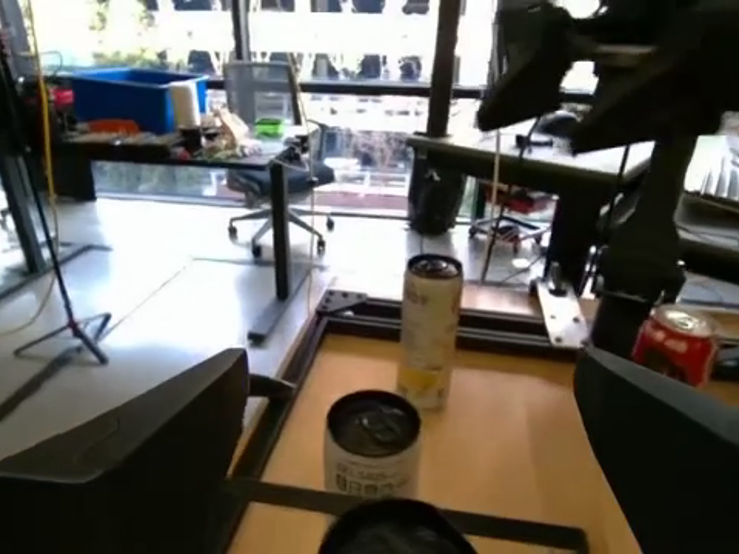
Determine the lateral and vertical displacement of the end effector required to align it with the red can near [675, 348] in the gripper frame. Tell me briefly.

Move 27.2 centimeters to the right and 15.2 centimeters down.

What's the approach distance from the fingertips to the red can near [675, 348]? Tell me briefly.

Roughly 30.1 centimeters.

